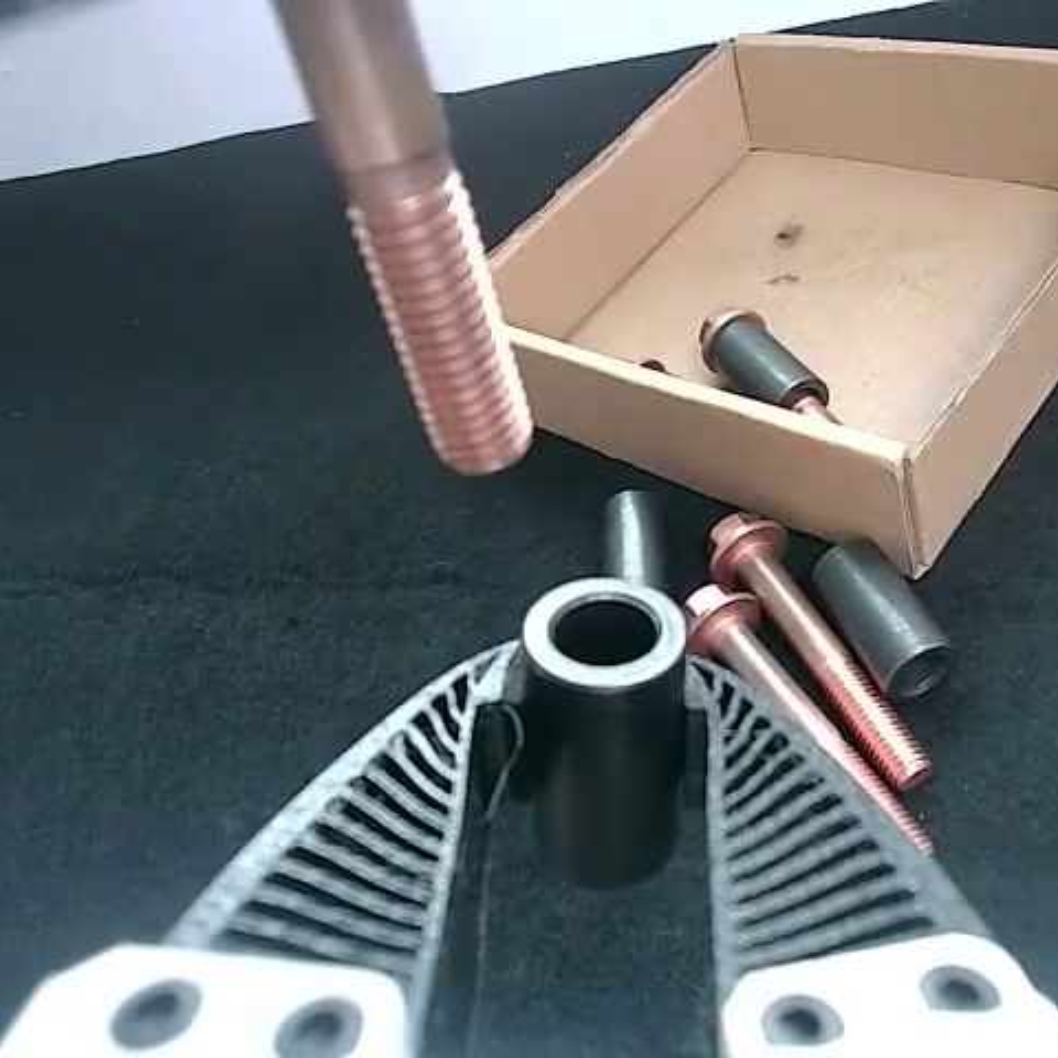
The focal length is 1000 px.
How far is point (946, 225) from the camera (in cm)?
30.4
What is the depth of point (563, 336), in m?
0.325
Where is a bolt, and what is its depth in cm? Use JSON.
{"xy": [748, 541], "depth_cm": 23.2}
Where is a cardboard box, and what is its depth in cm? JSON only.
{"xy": [929, 210], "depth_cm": 31.1}
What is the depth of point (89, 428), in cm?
39.8
